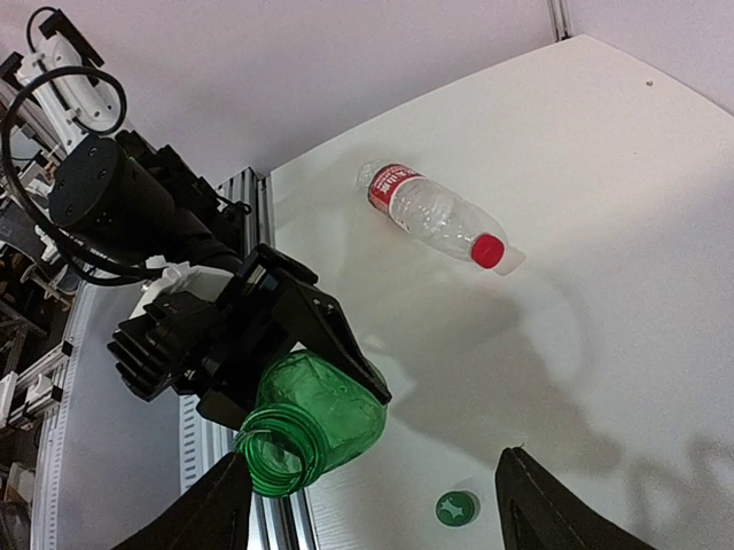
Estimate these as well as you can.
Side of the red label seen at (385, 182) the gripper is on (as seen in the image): left
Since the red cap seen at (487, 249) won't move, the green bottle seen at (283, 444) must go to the right in the image to meet it.
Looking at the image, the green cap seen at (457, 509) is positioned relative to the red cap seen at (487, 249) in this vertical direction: down.
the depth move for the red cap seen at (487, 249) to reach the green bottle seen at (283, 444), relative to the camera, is closer
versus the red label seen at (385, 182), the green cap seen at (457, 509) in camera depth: closer
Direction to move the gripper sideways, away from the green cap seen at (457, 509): left.
